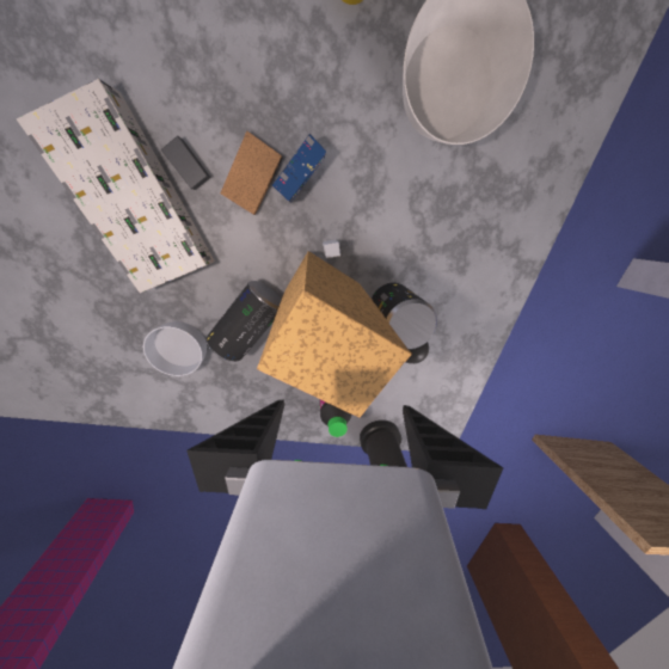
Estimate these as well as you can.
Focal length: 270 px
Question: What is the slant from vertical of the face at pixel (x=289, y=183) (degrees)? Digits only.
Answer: 89

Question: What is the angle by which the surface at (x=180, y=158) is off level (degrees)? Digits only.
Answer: 0

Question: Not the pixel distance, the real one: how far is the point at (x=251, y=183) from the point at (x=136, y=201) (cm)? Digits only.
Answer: 15

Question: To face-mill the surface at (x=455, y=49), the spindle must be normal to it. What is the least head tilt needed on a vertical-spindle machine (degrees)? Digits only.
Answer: 0

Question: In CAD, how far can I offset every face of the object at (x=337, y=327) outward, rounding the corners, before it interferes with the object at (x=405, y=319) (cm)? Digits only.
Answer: 3

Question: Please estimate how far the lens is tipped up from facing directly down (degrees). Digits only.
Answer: 24

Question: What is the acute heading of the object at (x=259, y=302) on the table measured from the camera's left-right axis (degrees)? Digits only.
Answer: 48

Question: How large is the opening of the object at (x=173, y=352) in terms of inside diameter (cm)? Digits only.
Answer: 9

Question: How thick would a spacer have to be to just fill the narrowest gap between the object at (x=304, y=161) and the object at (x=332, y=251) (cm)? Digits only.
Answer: 7

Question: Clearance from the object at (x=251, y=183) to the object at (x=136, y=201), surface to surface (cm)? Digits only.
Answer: 6

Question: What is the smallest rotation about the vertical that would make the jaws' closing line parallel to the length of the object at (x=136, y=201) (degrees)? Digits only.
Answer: 68

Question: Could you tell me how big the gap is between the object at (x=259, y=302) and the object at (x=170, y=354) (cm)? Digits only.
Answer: 2

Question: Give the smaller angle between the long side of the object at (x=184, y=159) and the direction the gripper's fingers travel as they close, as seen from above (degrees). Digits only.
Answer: 56

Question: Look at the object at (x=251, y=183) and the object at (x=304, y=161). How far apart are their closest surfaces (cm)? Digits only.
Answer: 1

